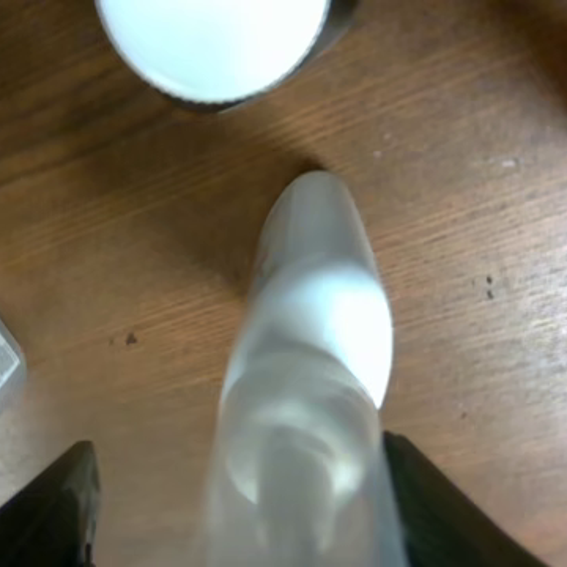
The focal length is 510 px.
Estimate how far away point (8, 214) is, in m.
0.20
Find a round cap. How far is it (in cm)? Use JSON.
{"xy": [213, 49], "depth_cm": 6.5}
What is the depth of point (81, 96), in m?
0.18
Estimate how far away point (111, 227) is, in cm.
19.8
